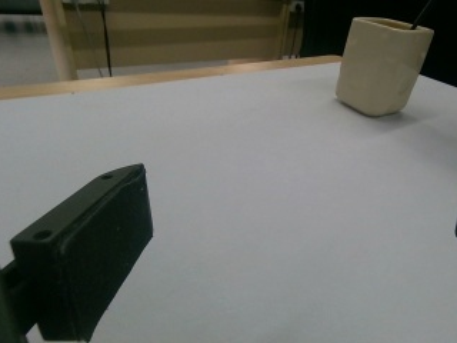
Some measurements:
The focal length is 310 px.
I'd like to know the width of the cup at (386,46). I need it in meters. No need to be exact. 0.10 m
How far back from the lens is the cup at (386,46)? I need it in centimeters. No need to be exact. 36 cm
